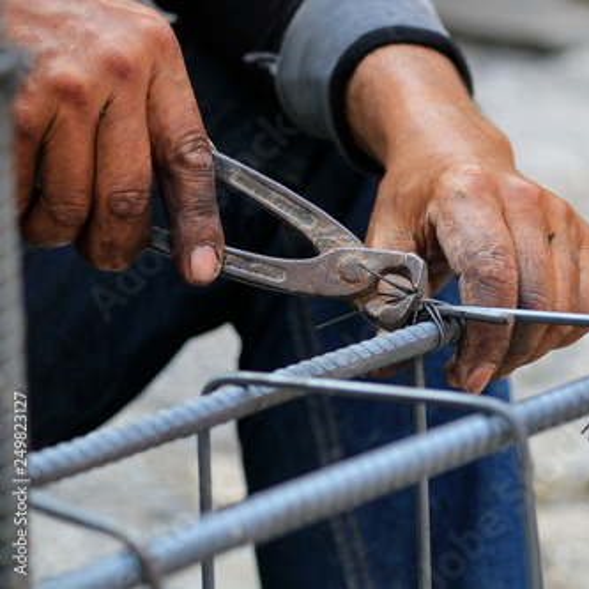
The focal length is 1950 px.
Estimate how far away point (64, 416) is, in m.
1.499
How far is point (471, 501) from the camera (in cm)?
140.1
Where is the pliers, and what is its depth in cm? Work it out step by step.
Pixel: (329, 260)
Opposite edges: (152, 229), (418, 303)
Apparent size = sqrt((418 - 152)^2 + (303 - 229)^2) = 276 px
Real size ≈ 16.0 cm
Distance = focal length * real size / apparent size = 1950 * 16.0 / 276 = 113.0 cm
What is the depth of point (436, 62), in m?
1.335
